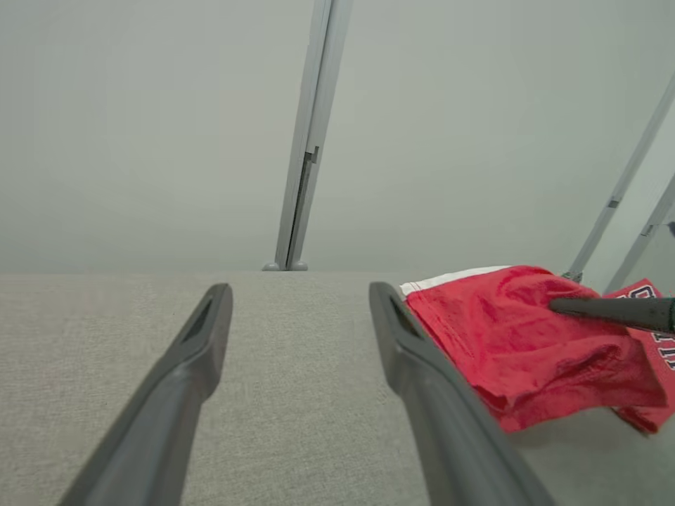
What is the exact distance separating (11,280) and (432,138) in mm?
779

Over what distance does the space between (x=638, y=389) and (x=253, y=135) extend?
2.008 feet

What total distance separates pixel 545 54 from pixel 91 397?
1025mm

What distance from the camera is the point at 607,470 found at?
0.286 metres

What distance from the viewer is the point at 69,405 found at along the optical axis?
0.217 metres

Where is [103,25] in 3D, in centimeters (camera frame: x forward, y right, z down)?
(46.3, -34.1, -33.4)

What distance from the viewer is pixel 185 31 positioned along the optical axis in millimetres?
512

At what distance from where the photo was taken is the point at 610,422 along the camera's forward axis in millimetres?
338

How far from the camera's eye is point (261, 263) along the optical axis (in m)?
0.762

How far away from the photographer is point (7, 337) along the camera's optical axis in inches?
10.19

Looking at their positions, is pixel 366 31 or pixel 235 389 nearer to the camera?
pixel 235 389

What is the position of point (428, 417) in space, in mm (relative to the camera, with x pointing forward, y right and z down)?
(69, 17, 31)

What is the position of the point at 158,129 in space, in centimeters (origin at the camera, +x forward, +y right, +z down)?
(55.7, -30.2, -20.8)

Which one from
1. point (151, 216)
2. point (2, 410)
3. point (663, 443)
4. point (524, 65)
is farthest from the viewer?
point (524, 65)

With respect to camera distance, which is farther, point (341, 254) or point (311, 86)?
point (341, 254)

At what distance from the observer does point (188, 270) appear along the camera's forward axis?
69.4 centimetres

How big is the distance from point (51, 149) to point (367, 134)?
57.0 centimetres

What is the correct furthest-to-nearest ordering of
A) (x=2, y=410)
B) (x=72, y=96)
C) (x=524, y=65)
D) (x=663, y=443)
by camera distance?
(x=524, y=65)
(x=72, y=96)
(x=663, y=443)
(x=2, y=410)

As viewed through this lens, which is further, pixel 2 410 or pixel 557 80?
pixel 557 80

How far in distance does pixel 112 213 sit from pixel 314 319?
0.451 m

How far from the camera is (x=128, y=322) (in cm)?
30.9

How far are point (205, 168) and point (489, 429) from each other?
0.645 metres

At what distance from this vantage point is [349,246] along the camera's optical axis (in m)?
0.849
